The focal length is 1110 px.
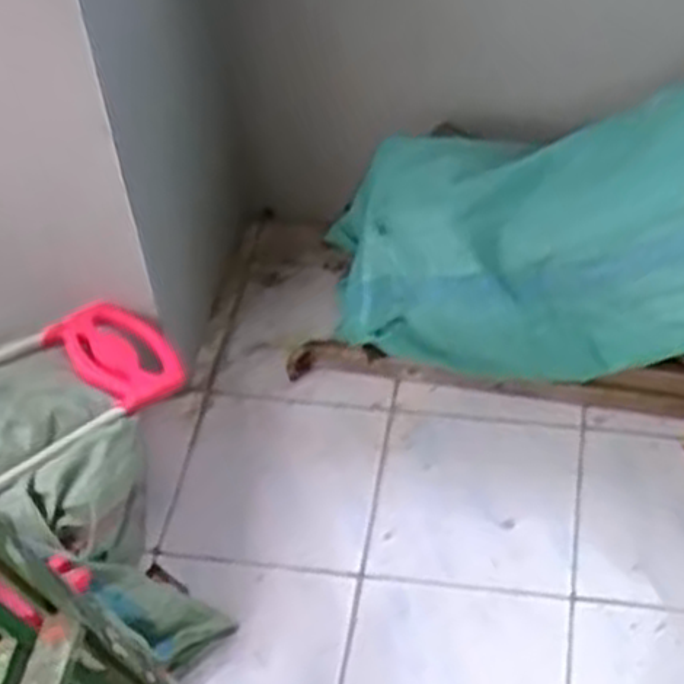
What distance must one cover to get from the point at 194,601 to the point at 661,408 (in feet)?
2.486

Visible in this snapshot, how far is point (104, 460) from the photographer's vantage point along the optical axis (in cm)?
138.5

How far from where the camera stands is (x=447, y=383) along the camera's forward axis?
1706 millimetres

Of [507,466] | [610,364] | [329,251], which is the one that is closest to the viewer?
[610,364]

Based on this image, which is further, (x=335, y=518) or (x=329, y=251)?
(x=329, y=251)

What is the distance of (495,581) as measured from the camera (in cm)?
153.6

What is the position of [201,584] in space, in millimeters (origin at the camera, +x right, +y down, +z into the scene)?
(-199, 343, 1562)

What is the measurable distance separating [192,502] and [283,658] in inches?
10.79

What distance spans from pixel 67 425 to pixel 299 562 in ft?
1.252

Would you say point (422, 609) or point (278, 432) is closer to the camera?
point (422, 609)

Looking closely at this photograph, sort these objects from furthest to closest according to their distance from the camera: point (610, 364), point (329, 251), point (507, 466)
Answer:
1. point (329, 251)
2. point (507, 466)
3. point (610, 364)

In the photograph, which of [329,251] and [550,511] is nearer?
[550,511]

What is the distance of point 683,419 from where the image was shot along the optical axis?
1656 millimetres

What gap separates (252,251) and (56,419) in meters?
0.573

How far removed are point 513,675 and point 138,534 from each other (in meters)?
0.562

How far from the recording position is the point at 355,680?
1.475 metres

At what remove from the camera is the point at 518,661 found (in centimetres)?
146.0

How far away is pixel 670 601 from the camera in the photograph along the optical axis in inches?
58.82

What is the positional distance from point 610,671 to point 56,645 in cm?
78.8

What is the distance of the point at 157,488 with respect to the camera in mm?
1646

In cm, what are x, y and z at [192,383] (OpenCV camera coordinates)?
(-24.0, 6.8, 180.3)

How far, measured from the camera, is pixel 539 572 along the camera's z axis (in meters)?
1.541

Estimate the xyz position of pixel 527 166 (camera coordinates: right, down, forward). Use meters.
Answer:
(0.257, -0.243, 1.536)
